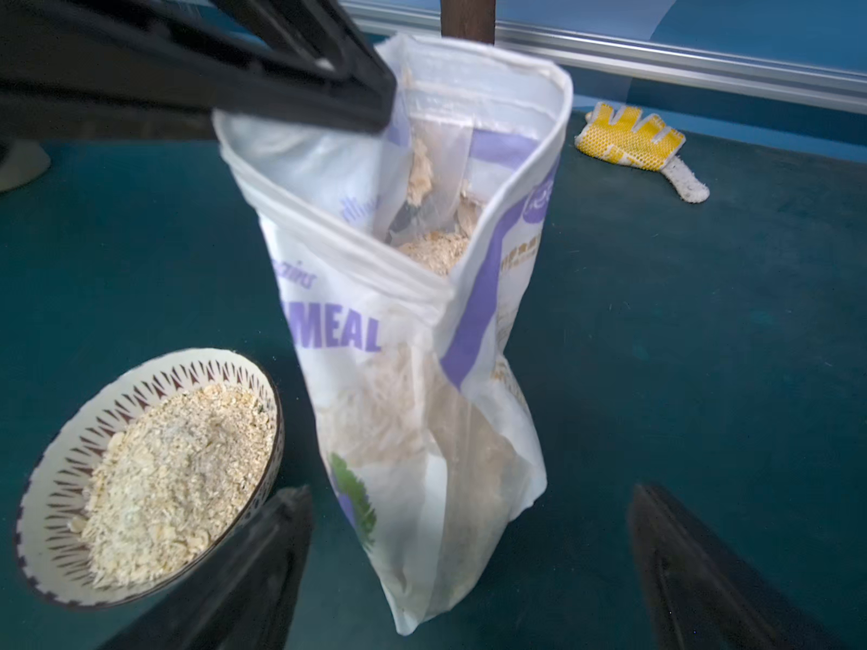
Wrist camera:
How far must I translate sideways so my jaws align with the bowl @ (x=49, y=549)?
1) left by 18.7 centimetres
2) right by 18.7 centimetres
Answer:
1) left by 18.7 centimetres
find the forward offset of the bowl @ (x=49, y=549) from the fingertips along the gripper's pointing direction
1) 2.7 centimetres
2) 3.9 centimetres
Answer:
2) 3.9 centimetres
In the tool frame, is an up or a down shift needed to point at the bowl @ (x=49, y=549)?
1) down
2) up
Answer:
1) down
